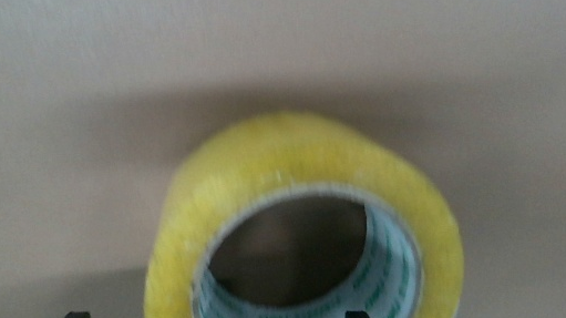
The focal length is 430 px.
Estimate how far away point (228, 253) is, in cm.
18.5
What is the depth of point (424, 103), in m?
0.174
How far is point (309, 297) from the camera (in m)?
0.195
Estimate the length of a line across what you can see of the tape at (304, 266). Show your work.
True size: about 10.4 cm
Opposite edges: (158, 234), (454, 313)
Apparent size = sqrt((454 - 158)^2 + (313 - 234)^2) = 306 px
